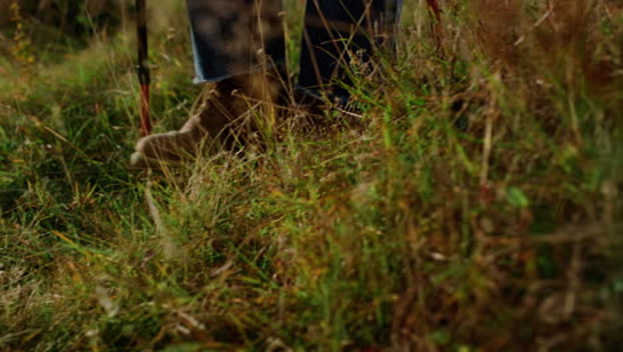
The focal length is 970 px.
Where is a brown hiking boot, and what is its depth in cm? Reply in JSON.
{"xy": [213, 120], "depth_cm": 157.9}
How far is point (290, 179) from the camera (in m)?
1.329
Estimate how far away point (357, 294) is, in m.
1.131
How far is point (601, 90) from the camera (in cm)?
114.4
